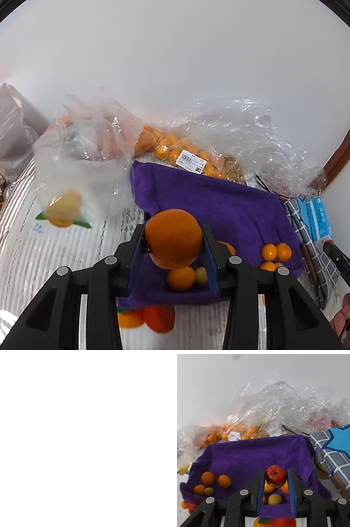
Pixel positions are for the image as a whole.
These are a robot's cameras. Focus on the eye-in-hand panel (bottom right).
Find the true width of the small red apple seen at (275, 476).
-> 2.4 centimetres
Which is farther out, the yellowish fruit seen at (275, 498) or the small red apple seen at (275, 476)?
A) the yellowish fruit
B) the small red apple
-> A)
